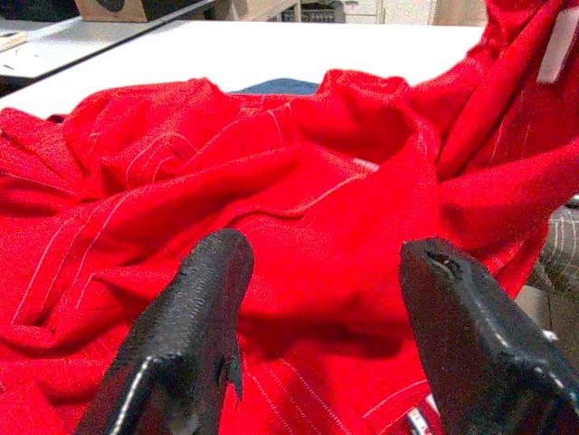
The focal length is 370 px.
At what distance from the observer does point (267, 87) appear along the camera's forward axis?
414 millimetres

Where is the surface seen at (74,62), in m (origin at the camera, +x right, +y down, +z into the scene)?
(-0.412, -0.296, 0.689)

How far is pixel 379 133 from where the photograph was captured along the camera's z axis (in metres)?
0.202

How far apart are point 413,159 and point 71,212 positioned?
0.513 feet

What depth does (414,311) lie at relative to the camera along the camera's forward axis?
9.1cm

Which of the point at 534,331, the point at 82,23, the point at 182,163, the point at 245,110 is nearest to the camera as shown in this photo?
the point at 534,331

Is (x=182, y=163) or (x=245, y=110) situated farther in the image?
(x=245, y=110)

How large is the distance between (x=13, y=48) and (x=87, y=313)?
3.002 feet

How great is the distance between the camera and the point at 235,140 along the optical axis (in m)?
0.199

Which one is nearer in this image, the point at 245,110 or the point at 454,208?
the point at 454,208

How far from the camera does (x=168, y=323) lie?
6.1 cm

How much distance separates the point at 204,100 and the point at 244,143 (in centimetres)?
4.4

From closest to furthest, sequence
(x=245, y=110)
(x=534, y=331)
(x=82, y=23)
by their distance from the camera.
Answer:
(x=534, y=331)
(x=245, y=110)
(x=82, y=23)

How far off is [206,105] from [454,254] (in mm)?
179

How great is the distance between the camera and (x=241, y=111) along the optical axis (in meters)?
0.237

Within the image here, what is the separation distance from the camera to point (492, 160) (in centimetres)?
18.1

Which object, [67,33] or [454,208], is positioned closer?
[454,208]

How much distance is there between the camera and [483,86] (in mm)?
176

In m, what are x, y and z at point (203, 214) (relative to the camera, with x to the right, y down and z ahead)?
(-0.042, -0.002, 0.173)

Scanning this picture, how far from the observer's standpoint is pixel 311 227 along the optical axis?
6.40 inches

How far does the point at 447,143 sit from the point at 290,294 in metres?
0.114

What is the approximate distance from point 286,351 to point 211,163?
9.9 cm

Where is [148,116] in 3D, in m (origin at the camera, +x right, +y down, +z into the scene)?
(-0.090, -0.064, 0.229)
